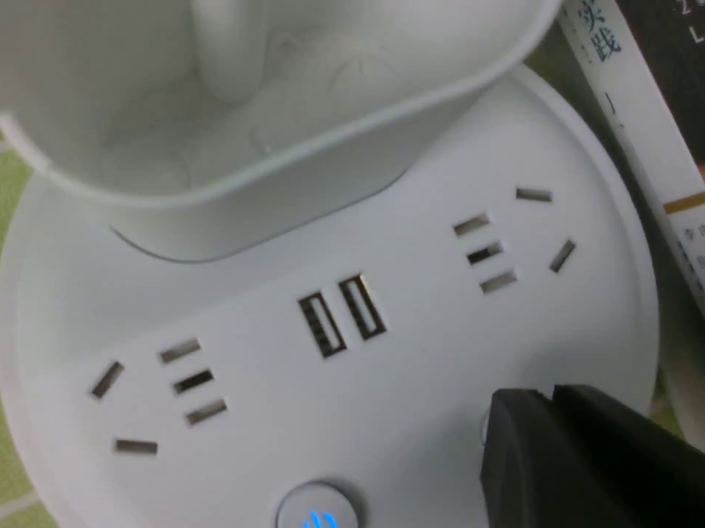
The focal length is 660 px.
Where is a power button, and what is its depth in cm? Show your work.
Location: (314, 507)
Edge pixels: (280, 505), (351, 505)
Span in the image = 351 - 280 = 71 px
True span ≈ 1.3 cm
Depth = focal length · true span / span in the image = 660 · 1.3 / 71 = 12.1 cm
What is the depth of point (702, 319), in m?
0.147
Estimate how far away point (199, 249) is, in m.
0.110
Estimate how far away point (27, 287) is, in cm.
12.3
